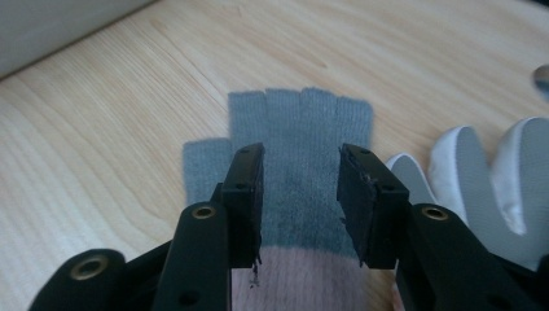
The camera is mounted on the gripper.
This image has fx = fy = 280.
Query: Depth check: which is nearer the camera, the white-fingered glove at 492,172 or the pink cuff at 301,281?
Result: The pink cuff.
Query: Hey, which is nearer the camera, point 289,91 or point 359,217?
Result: Point 359,217.
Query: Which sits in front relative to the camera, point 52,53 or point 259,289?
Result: Point 259,289.
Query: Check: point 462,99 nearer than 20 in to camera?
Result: Yep.
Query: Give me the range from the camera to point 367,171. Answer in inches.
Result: 3.2 in.
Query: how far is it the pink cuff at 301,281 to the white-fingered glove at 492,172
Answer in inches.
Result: 4.4 in.
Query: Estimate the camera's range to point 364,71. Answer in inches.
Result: 8.2 in.
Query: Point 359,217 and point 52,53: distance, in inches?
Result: 10.1 in.
